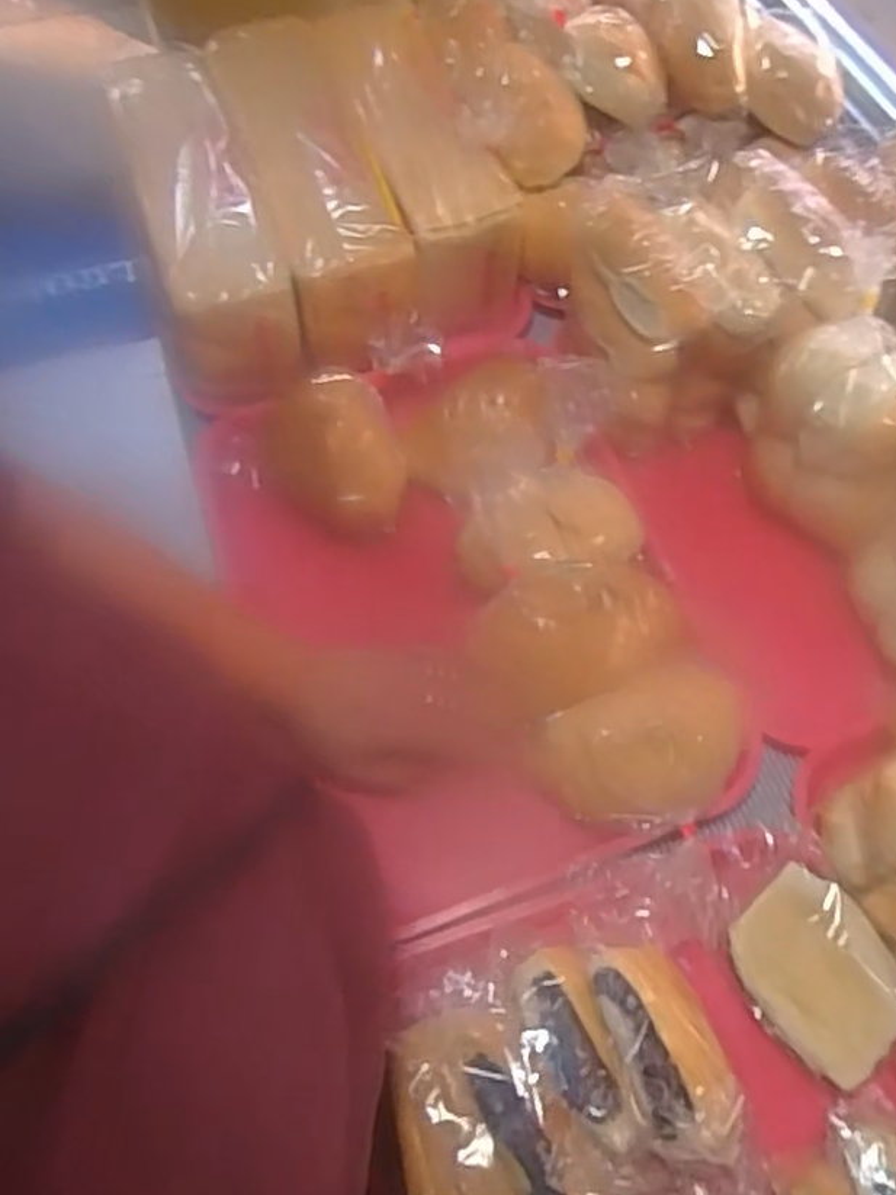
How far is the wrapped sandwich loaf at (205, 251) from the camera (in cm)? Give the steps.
Edges: (161, 51), (255, 403)
Physical size: about 30.0 cm
Apparent size = sqrt((255 - 161)^2 + (403 - 51)^2) = 364 px
Focal length: about 910 px
Depth = focal length * physical size / apparent size = 910 * 30.0 / 364 = 75.0 cm
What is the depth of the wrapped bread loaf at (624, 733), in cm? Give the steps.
Edges: (531, 744), (745, 743)
Physical size: about 13.1 cm
Apparent size = sqrt((745 - 531)^2 + (744 - 743)^2) = 214 px
Depth = focal length * physical size / apparent size = 910 * 13.1 / 214 = 55.7 cm
